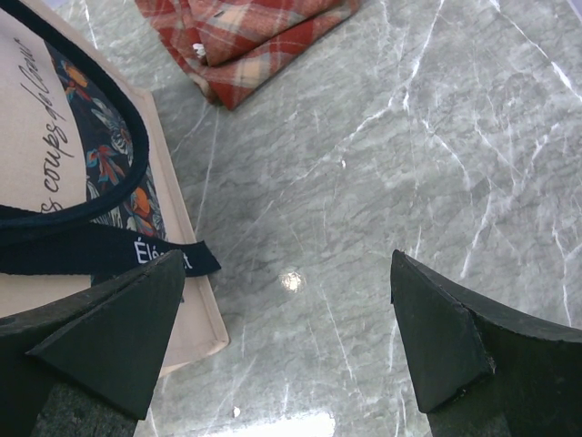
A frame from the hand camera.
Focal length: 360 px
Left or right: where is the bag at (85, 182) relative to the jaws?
left

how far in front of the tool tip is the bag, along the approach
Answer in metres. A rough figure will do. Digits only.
0.10

